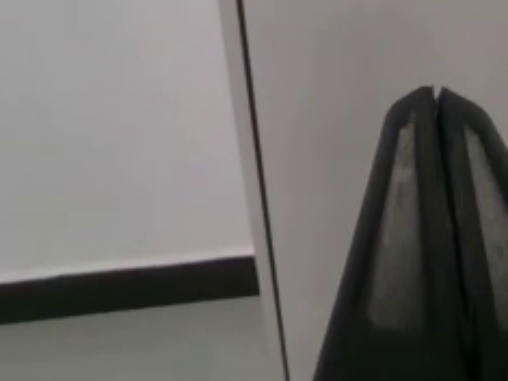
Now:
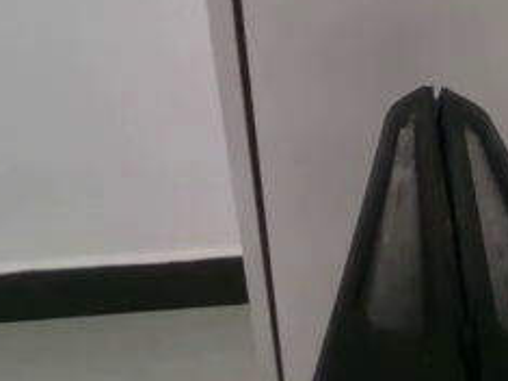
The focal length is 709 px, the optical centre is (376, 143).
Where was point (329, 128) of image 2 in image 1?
[318, 165]
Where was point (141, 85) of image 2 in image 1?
[158, 119]
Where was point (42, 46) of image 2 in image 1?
[78, 92]
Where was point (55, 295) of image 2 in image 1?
[84, 294]
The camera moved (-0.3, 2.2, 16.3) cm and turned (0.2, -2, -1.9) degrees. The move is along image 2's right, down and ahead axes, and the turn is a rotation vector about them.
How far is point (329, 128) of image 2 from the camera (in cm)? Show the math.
Match in image 1: (318, 165)
Lens distortion: small
With the camera's turn undone = (318, 165) rotated by (-0.2, 2, 1.9) degrees = (342, 166)
Shift in y = 166 − 128 = 38 px
Pixels from centre = 166 − 143 = 23 px
Depth = (focal length × move down − pixels from centre × move ahead) ÷ shift = (709 × 2.2 − 23 × 16.3) ÷ 38 = (1559.8 − 374.9) ÷ 38 = 1184.9 ÷ 38 = 31.2 cm
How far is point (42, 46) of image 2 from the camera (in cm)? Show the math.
Match in image 1: (78, 92)
Lens distortion: small
With the camera's turn undone = (78, 92) rotated by (-0.2, 2, 1.9) degrees = (109, 86)
Shift in x = 109 − 42 = 67 px
Pixels from centre = 109 − 376 = -267 px
Depth = (focal length × move right − pixels from centre × move ahead) ÷ shift = (709 × (-0.3) − (-267) × 16.3) ÷ 67 = (-212.7 − (-4352.1)) ÷ 67 = 4139.4 ÷ 67 = 61.8 cm
